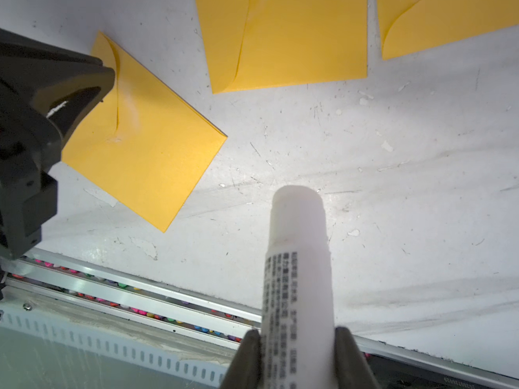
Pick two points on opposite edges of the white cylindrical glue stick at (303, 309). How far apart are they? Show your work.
True span ≈ 2.3 cm
Edge pixels: (262, 309), (333, 309)
Span in the image = 333 − 262 = 71 px
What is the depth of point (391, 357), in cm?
29.2
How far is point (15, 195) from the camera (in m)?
0.098
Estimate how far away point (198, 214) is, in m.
0.236
